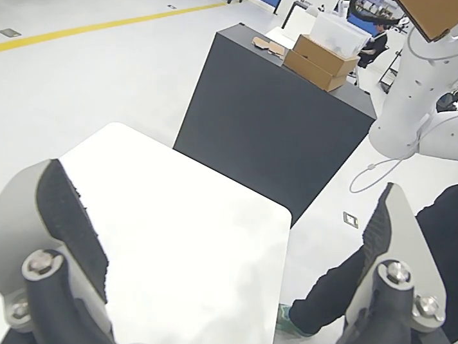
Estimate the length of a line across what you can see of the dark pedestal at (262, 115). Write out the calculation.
Actual size: about 71.0 cm
Edges: (200, 75), (340, 166)
Size in pixels = sqrt((340 - 200)^2 + (166 - 75)^2) = 167 px
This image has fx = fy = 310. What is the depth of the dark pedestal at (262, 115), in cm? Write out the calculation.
Distance from the camera = focal length * actual size / size in pixels = 310 * 71.0 / 167 = 131.8 cm
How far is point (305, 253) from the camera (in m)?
1.786
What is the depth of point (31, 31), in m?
2.390
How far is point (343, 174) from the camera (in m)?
2.691
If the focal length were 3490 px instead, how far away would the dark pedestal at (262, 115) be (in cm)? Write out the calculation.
Distance from the camera = focal length * actual size / size in pixels = 3490 * 71.0 / 167 = 1483.8 cm
